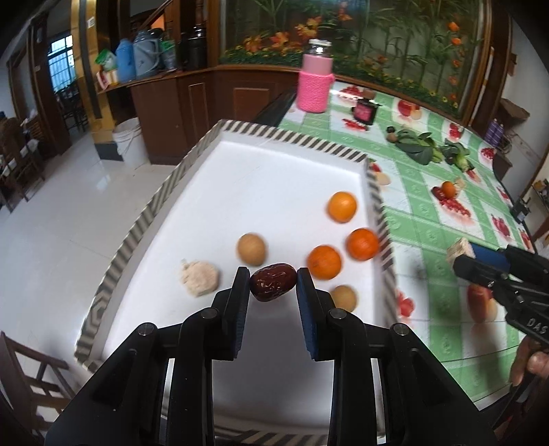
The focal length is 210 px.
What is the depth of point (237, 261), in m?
0.184
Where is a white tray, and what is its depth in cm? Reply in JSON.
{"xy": [264, 180], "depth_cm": 25.6}
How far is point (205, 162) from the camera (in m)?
0.260
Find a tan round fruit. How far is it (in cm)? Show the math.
Pixel: (250, 246)
Edge pixels: (251, 233), (251, 265)
Size in the image = 265 − 233 = 32 px
Physical size ≈ 2.7 cm
Depth = focal length × physical size ÷ size in the image = 210 × 2.7 ÷ 32 = 17.7 cm
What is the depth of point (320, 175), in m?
0.279
